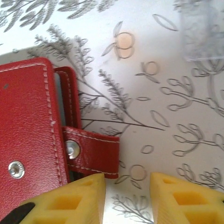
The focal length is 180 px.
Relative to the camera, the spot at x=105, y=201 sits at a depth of 103 mm.
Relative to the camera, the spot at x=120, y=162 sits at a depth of 99 mm.
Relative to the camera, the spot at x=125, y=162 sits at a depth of 98 mm.
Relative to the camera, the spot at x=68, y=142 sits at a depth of 92 mm.
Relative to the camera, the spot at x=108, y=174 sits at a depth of 92 mm.
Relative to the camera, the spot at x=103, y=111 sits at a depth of 100 mm.
